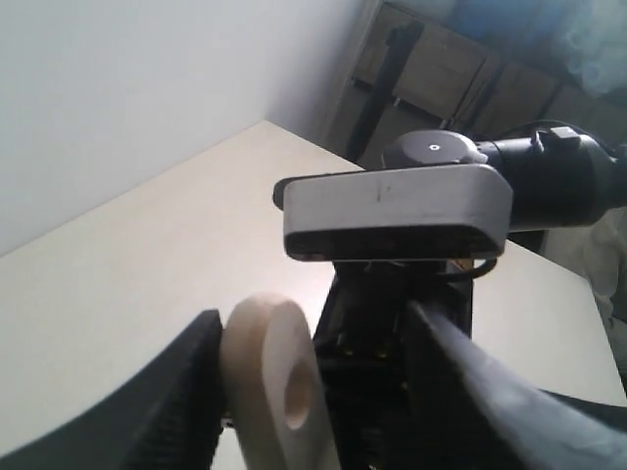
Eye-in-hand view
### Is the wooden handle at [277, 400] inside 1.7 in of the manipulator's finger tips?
yes

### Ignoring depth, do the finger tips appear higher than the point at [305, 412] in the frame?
yes

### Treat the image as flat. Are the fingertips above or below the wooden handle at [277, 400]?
above

